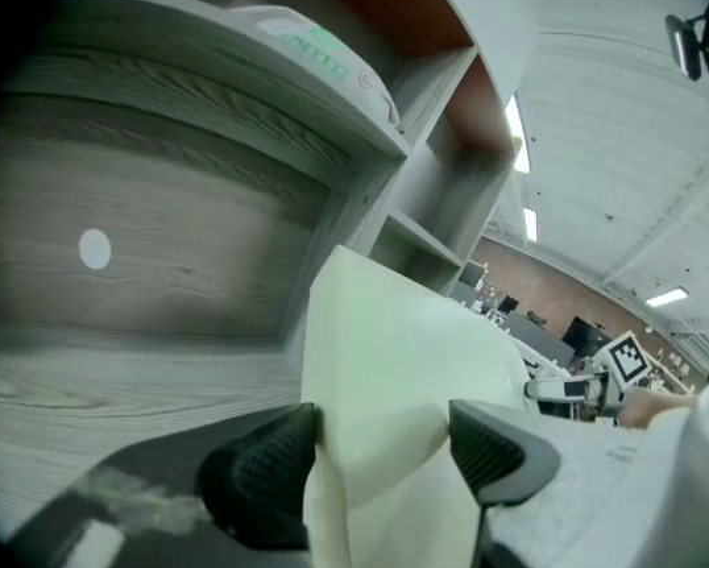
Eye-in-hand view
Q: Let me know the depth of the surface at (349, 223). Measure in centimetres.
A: The camera is separated from the surface at (349, 223) by 24.7 cm.
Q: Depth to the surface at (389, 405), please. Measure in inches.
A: Seen from the camera, the surface at (389, 405) lies at a depth of 3.7 in.
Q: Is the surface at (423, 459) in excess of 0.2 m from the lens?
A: No.
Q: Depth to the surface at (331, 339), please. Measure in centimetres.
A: The surface at (331, 339) sits 10.7 cm from the camera.
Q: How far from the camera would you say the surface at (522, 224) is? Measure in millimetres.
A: The camera is separated from the surface at (522, 224) by 3304 mm.
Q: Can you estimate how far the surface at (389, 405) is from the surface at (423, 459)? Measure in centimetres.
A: In the real scene, the surface at (423, 459) and the surface at (389, 405) are separated by 4.5 cm, point to point.
